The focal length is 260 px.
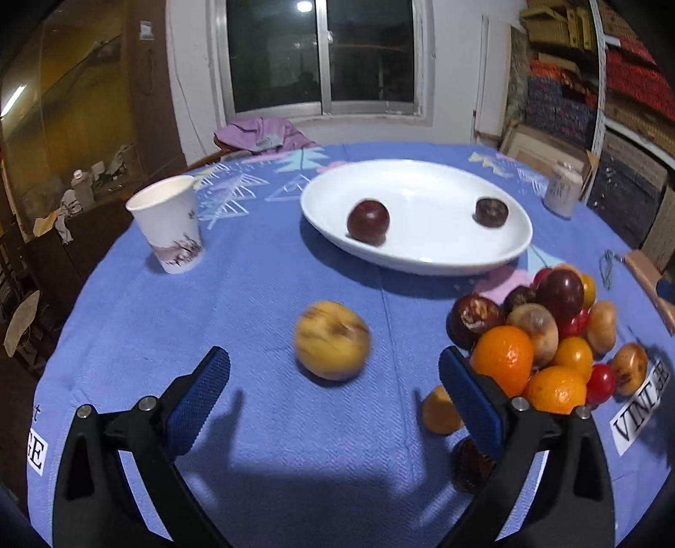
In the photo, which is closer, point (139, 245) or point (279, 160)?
point (139, 245)

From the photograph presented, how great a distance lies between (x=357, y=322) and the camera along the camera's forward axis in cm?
13.8

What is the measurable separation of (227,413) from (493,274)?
0.795 feet

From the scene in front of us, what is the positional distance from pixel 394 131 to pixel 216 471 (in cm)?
149.6

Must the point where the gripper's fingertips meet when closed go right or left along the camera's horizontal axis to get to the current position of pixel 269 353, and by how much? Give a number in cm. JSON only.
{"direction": "left", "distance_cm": 4.2}

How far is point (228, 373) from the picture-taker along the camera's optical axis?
0.346ft

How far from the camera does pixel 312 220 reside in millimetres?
219

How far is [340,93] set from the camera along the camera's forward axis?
1.168m

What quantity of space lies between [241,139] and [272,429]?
1.099 metres

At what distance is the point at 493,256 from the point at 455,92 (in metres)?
1.443

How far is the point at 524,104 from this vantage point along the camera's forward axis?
3.374ft

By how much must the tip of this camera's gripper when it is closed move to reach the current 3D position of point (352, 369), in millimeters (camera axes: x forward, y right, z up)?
(2, 10, -14)

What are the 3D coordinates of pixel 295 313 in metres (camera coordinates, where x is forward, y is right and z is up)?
(0.189, -0.028, -0.026)

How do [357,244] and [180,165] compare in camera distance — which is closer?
[357,244]

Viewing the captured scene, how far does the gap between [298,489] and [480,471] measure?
0.090m

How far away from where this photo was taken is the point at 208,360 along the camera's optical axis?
9.1 cm

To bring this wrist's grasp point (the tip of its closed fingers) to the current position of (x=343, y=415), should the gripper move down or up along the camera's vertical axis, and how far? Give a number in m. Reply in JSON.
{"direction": "down", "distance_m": 0.042}

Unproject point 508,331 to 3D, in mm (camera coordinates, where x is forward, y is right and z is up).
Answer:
(119, 97, -30)

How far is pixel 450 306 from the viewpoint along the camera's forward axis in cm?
18.7

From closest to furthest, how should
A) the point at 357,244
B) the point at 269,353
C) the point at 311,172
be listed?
the point at 269,353 → the point at 357,244 → the point at 311,172

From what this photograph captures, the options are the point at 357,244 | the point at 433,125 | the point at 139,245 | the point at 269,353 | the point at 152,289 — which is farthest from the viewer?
the point at 433,125

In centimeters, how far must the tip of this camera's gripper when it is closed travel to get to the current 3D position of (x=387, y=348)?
4.9

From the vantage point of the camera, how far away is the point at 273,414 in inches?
5.15

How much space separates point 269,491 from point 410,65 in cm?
170.9

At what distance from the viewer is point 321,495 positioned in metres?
0.095

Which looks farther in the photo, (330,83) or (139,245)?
(330,83)

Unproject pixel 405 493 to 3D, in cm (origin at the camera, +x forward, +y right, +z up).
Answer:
(9.3, 3.6, -10.8)
